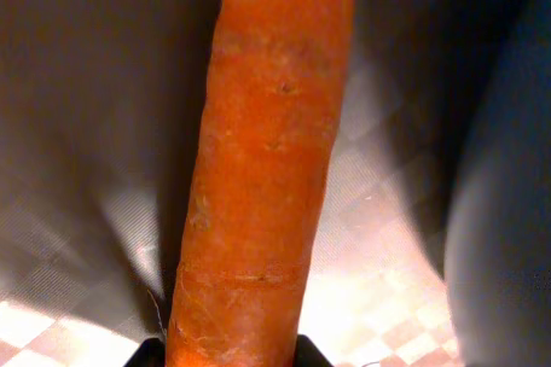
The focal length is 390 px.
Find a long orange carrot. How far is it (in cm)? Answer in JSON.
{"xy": [279, 52], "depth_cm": 5.6}
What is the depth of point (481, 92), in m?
0.079
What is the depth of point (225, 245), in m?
0.067
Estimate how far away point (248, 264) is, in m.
0.068
